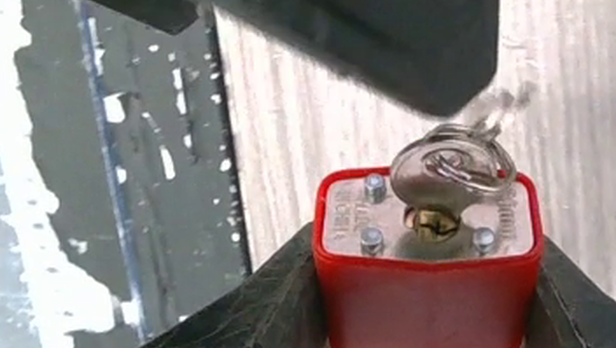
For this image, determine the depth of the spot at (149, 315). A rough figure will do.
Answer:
36 cm
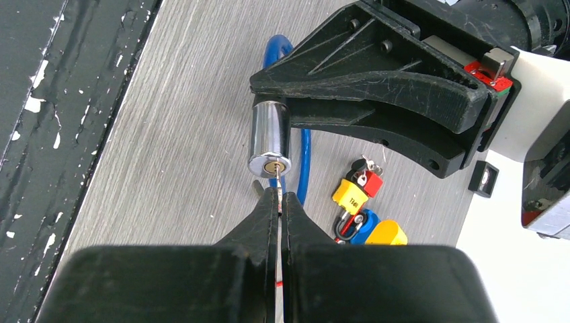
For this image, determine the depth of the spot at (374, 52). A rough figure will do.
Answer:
16 cm
